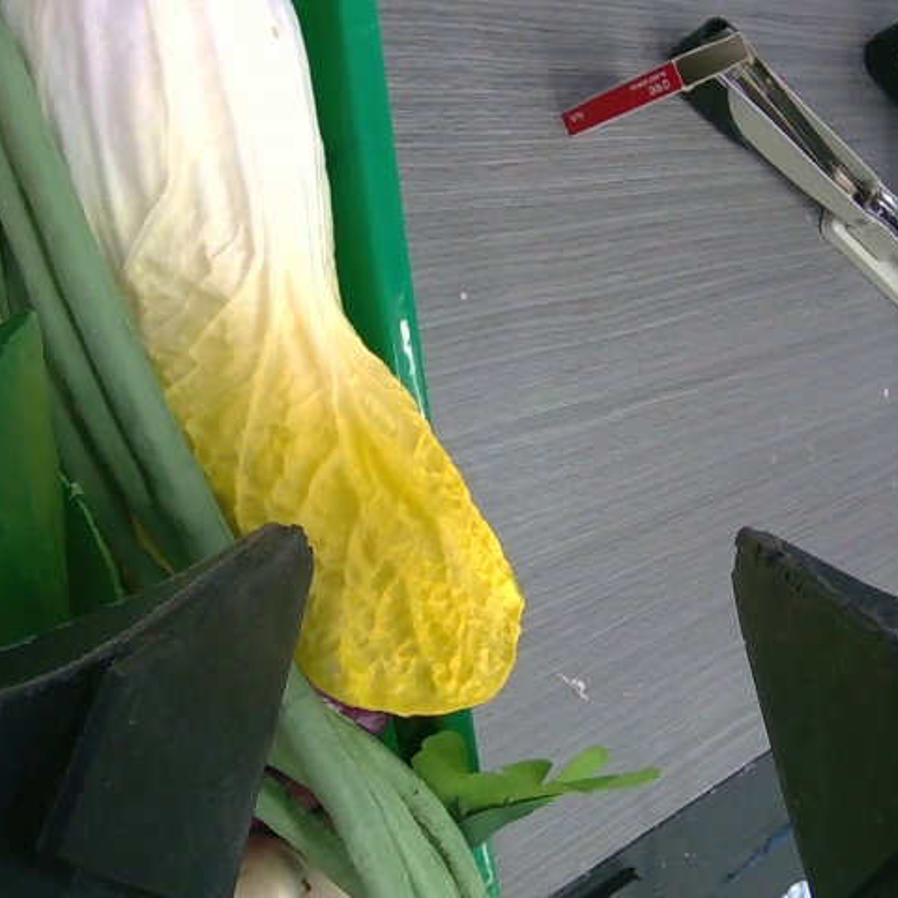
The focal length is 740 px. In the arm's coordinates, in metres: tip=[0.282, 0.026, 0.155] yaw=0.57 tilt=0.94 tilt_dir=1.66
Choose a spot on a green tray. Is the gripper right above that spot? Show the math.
Green tray: pixel (343, 45)
Spot straight below the gripper: (430, 514)
Gap right in the image ≈ -0.008 m
Gap up in the image ≈ 0.126 m
Image right, in the arm's axes = (cos(yaw), sin(yaw)) = (cos(0.57), sin(0.57)) = (0.842, 0.540)
Image up, in the arm's axes = (-sin(yaw), cos(yaw)) = (-0.540, 0.842)
Move = gap right * image right + gap up * image up = -0.008 * (0.842, 0.540) + 0.126 * (-0.540, 0.842) = (-0.075, 0.102) m
New position = tip + move = (0.282, 0.026) + (-0.075, 0.102) = (0.207, 0.128) m
Length of the move = sqrt((-0.075)^2 + 0.102^2) = 0.127 m
Lined up (within 0.02 m)? 0.127 >= 0.02, so no
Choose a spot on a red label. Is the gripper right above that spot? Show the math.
Red label: pixel (659, 83)
Spot straight below the gripper: (430, 514)
Gap right in the image ≈ 0.111 m
Gap up in the image ≈ 0.144 m
Image right, in the arm's axes = (cos(yaw), sin(yaw)) = (cos(0.57), sin(0.57)) = (0.842, 0.540)
Image up, in the arm's axes = (-sin(yaw), cos(yaw)) = (-0.540, 0.842)
Move = gap right * image right + gap up * image up = 0.111 * (0.842, 0.540) + 0.144 * (-0.540, 0.842) = (0.016, 0.181) m
New position = tip + move = (0.282, 0.026) + (0.016, 0.181) = (0.298, 0.207) m
Length of the move = sqrt(0.016^2 + 0.181^2) = 0.182 m
Lined up (within 0.02 m)? 0.182 >= 0.02, so no
